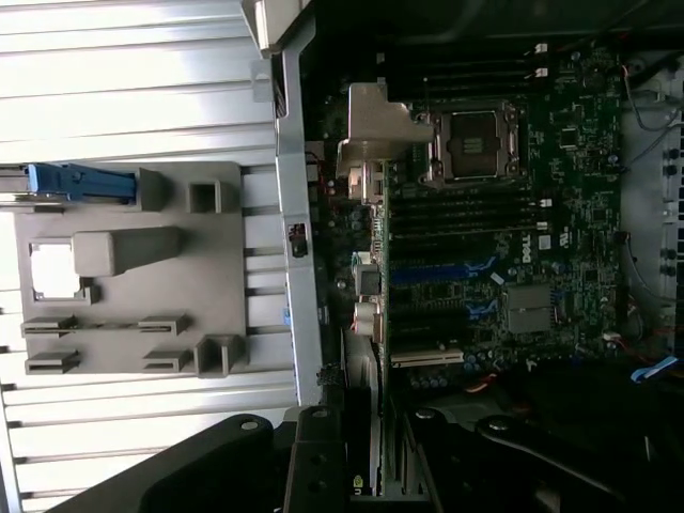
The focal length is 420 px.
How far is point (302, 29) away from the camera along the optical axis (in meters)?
0.246

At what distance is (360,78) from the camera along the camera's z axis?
1.239 ft

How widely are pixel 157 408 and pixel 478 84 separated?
0.446m

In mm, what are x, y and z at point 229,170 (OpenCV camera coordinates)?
(-106, -87, 400)

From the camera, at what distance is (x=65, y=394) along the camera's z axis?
429 millimetres

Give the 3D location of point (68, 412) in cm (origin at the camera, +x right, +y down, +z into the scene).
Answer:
(-28.2, 15.6, 43.1)

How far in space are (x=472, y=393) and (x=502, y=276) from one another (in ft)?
0.378

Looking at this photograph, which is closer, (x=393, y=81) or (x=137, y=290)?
(x=393, y=81)

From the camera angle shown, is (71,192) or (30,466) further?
(30,466)

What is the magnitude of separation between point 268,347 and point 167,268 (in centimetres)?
12.7

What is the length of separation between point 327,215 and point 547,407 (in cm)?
24.4

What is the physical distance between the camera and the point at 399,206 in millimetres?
391

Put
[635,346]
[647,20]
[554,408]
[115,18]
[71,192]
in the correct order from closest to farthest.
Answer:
[71,192] < [554,408] < [647,20] < [115,18] < [635,346]

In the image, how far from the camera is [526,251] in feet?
1.320

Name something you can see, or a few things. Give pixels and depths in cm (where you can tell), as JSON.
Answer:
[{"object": "gpu", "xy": [366, 470]}, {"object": "motherboard", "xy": [503, 214], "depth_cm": 39.4}]

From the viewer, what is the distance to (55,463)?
439 millimetres

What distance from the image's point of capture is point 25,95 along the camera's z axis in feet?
1.295

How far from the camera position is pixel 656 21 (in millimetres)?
356
